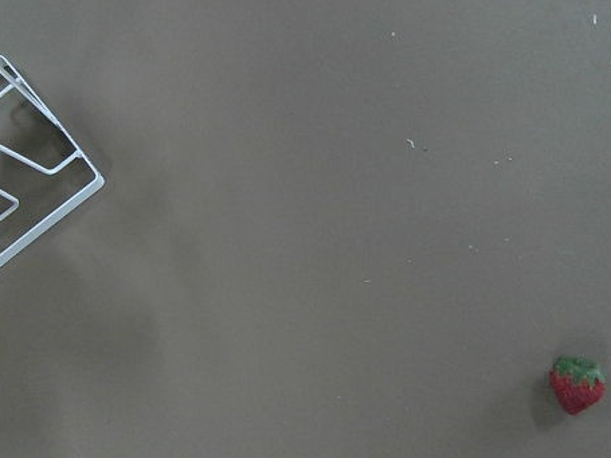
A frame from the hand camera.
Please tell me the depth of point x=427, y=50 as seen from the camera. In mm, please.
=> 472 mm
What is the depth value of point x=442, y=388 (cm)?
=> 41.7 cm
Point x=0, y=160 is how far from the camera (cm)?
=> 45.6 cm
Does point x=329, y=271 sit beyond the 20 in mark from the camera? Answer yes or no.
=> no
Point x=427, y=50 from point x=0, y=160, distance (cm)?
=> 32.9 cm
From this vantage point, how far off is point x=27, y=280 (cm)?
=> 43.7 cm
